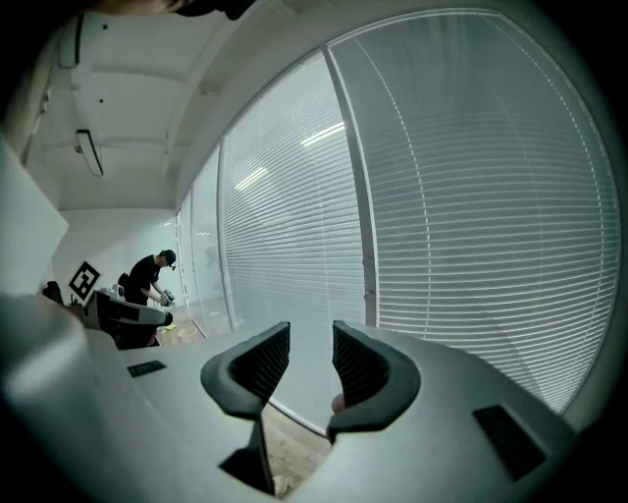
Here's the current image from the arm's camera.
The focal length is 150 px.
> How much distance lies between pixel [405, 211] and the post at [361, 195], point to point? Tell me briefly.
Somewhere around 5.5 inches.
> Depth of pixel [323, 209] from the viewer? Tell me briefly.
About 21.6 inches.
> Under 20 inches from the camera, pixel [426, 289]? Write 1 for yes and 0 for no.
1
> I'd like the distance from the camera to the post at [361, 195]. Tell me briefly.
Roughly 17.1 inches from the viewpoint.
